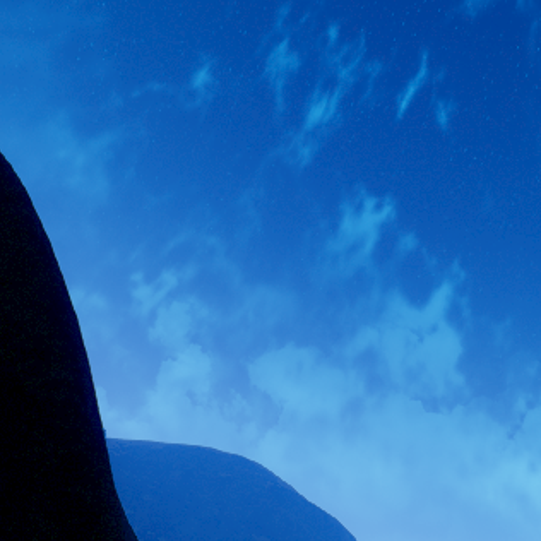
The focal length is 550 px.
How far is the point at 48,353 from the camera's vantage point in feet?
36.8

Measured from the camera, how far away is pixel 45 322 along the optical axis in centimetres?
1179

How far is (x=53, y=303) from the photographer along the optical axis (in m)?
12.2

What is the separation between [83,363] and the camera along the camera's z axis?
1186cm

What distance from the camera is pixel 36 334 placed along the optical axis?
11.4 metres

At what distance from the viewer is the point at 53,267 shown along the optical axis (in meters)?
13.0

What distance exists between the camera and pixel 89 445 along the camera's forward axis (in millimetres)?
10391

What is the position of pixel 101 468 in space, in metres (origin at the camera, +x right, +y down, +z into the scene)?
(-2.98, 3.64, 10.47)

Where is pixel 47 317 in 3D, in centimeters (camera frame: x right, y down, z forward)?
(-444, 99, 1189)

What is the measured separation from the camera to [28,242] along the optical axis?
12.6 meters

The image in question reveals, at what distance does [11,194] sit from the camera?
13.0 meters

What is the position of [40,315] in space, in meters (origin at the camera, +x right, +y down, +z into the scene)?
(-4.53, 0.95, 11.80)
